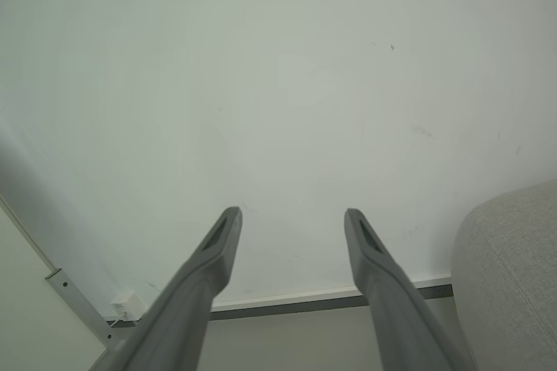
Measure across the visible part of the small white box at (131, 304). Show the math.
Real span ≈ 9.4 cm
Edges: (118, 314), (140, 298)
Span in pixels = sqrt((140 - 118)^2 + (314 - 298)^2) = 27 px
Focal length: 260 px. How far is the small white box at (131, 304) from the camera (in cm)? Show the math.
Depth = focal length * real span / span in pixels = 260 * 9.4 / 27 = 90.5 cm
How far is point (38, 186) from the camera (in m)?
0.800
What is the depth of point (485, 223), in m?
0.379
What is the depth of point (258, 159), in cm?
60.8
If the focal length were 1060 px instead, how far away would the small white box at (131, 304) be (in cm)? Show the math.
Depth = focal length * real span / span in pixels = 1060 * 9.4 / 27 = 369.0 cm
